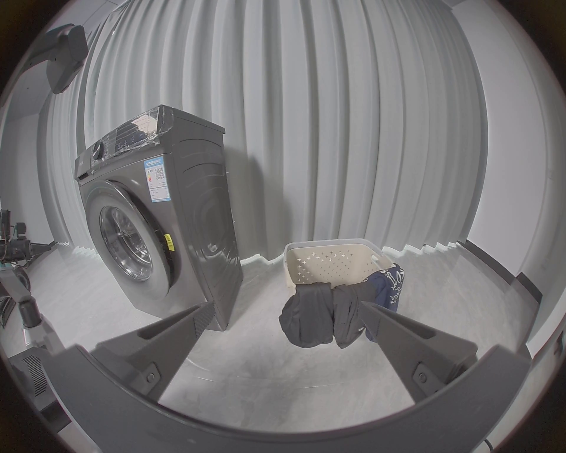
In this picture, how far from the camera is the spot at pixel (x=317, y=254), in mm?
645mm
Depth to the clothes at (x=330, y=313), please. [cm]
39.3cm
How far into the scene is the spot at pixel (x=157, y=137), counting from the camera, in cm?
25.5cm
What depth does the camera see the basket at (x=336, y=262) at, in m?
0.668m
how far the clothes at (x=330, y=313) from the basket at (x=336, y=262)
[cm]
30.7cm
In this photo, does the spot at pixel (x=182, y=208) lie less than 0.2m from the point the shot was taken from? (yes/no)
No
